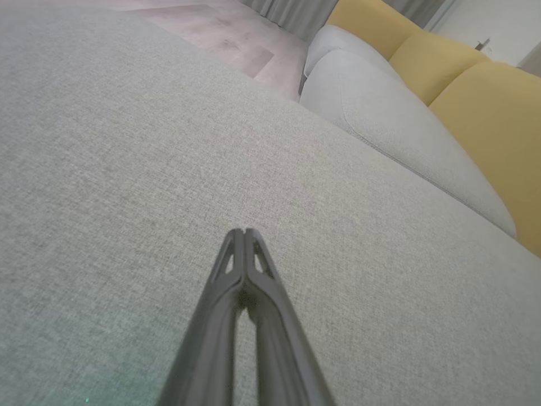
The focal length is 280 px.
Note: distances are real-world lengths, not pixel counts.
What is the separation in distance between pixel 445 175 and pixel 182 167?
67.0 cm

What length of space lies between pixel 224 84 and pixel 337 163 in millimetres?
155

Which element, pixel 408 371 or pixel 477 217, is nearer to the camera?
pixel 408 371

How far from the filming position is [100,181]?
0.149m

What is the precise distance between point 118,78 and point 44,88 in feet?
0.201

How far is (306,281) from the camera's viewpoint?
0.569 ft

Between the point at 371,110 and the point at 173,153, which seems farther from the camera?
the point at 371,110

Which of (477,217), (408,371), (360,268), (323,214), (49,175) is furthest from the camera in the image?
(477,217)

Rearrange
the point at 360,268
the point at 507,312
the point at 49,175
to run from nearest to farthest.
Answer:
the point at 49,175 < the point at 360,268 < the point at 507,312

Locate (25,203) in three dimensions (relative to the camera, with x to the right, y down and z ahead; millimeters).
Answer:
(-120, 0, 122)

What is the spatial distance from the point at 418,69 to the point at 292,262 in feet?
6.948

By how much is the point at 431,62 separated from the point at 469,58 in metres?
0.284

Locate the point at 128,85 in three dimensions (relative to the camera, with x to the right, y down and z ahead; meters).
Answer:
(-0.118, -0.099, 0.222)

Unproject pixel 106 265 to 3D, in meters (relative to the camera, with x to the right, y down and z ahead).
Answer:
(-0.078, 0.030, 0.124)

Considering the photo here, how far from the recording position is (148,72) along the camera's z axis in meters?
0.254

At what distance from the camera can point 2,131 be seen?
14.0 centimetres

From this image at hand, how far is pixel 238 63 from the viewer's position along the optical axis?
5.290 feet

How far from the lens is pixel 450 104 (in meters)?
1.381

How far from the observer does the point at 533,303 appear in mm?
313

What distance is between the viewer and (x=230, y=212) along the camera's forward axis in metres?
0.179

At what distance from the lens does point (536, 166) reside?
82.8 cm

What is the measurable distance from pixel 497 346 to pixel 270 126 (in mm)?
271

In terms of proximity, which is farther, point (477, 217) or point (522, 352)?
point (477, 217)
